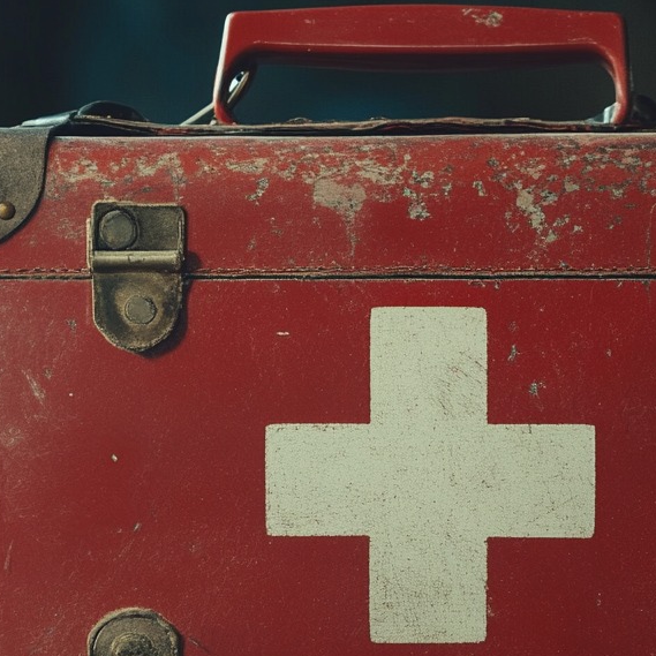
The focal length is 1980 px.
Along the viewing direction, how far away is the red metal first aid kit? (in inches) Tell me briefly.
Looks like 23.0 inches.
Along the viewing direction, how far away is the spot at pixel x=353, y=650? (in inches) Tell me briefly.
Looks like 23.0 inches.
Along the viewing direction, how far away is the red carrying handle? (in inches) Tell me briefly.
Looks like 24.8 inches.
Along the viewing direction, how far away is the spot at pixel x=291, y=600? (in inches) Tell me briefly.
Looks like 23.0 inches.
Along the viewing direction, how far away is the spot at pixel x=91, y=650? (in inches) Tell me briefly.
Looks like 22.8 inches.
